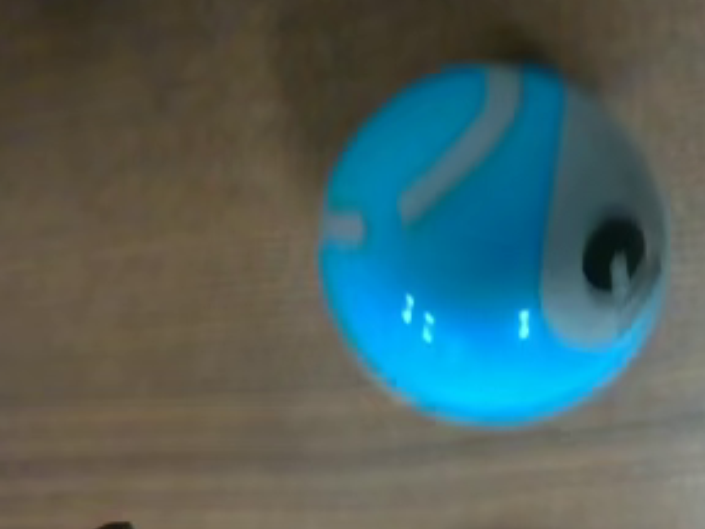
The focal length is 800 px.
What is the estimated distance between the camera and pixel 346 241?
0.412 feet

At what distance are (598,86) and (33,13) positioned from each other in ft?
0.411

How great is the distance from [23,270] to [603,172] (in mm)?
151

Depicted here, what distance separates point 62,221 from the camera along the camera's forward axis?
0.666 ft

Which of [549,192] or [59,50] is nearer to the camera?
[549,192]

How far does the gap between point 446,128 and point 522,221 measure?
1.9cm

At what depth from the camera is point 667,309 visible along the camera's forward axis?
16.2 cm

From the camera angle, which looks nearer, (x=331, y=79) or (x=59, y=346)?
(x=331, y=79)

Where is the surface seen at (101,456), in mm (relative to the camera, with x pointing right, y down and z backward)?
(-62, 49, -217)

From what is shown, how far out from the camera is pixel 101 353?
0.209 meters

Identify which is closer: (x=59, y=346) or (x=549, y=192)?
(x=549, y=192)

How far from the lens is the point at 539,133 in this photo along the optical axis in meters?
0.114

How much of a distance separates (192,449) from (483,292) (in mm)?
118

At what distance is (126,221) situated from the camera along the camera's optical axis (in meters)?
0.198

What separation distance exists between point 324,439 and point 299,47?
0.091 m

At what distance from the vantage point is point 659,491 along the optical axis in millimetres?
172

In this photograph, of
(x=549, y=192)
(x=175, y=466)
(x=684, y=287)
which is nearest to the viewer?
(x=549, y=192)

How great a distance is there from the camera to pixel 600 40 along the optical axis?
0.154 m

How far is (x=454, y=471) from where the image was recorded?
0.614 ft

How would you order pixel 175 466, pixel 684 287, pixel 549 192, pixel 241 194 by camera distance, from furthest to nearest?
pixel 175 466
pixel 241 194
pixel 684 287
pixel 549 192

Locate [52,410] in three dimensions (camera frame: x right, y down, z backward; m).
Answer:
(-0.074, 0.037, -0.218)

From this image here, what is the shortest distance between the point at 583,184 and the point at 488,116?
18 mm

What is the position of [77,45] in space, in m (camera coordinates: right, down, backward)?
(-0.059, -0.048, -0.190)
